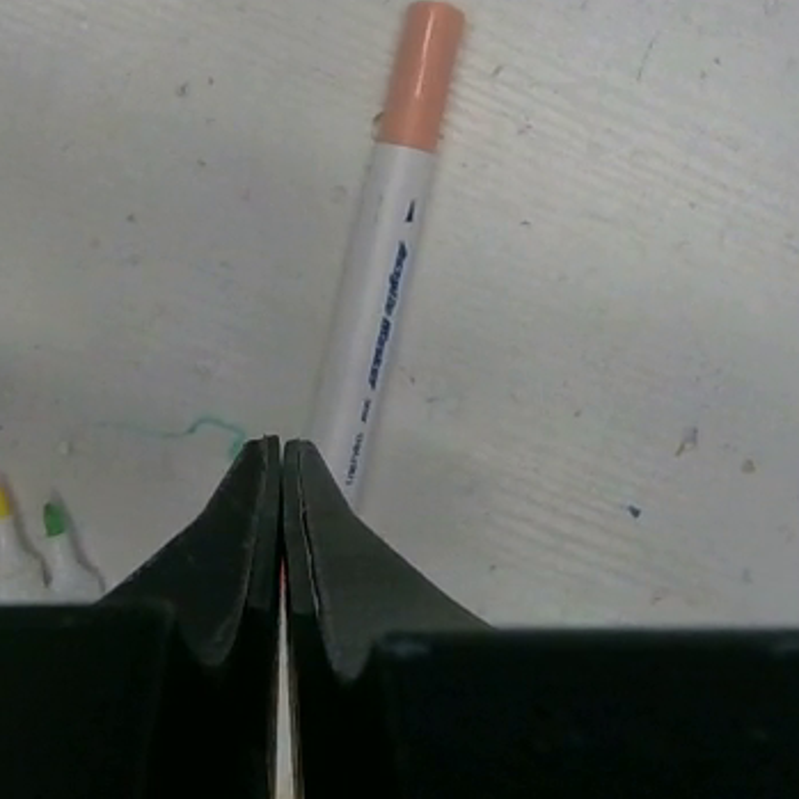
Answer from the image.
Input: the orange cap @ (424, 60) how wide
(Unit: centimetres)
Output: 1.2cm
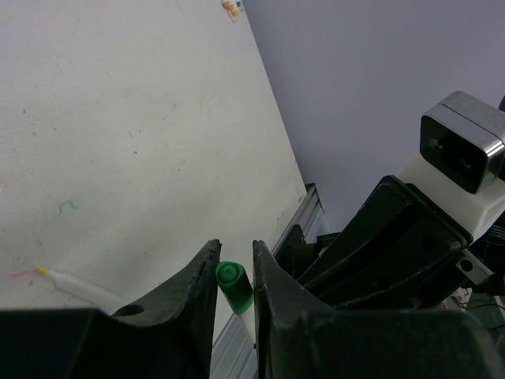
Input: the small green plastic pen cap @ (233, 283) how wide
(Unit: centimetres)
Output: 1.2cm
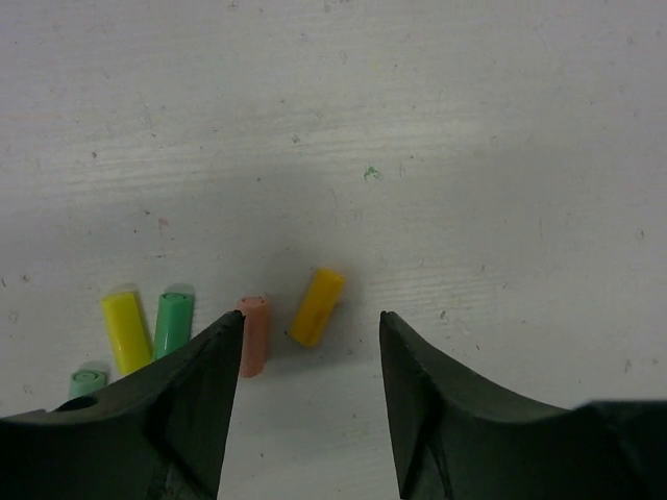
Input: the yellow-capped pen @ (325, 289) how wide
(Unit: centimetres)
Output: 1.2cm
